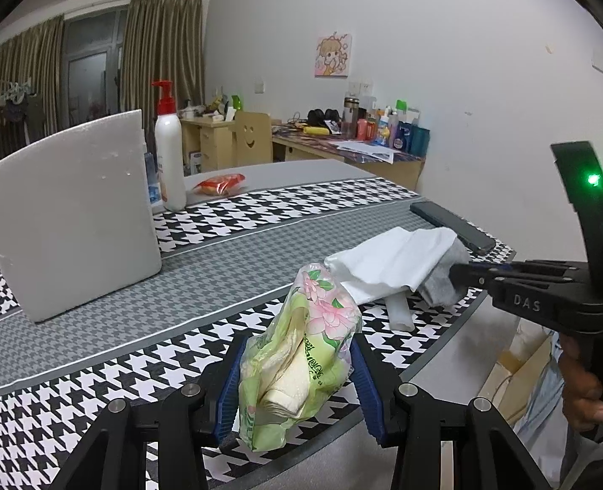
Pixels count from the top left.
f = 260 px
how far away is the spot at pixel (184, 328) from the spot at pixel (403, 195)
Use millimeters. Approximately 478 mm
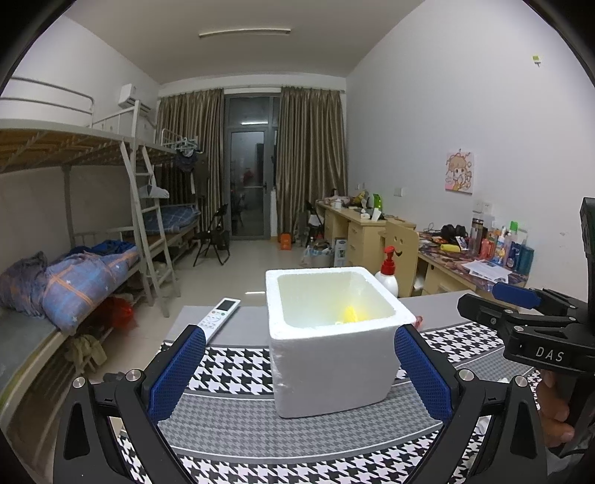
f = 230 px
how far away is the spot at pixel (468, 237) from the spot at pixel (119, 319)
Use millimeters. Approximately 2507 mm
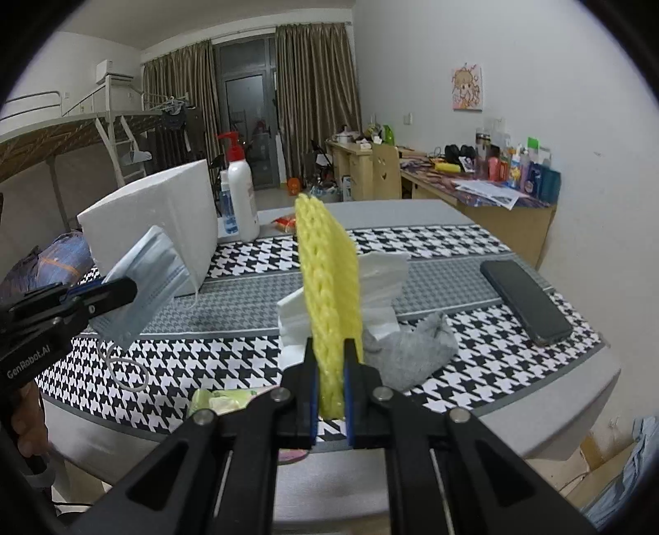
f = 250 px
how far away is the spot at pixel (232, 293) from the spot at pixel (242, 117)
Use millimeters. Approximately 3941 mm
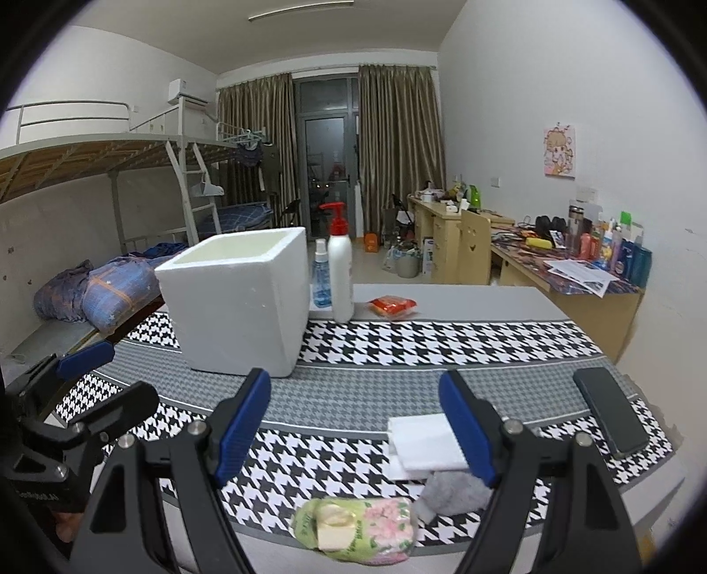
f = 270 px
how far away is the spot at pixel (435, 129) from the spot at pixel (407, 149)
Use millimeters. Approximately 520 mm
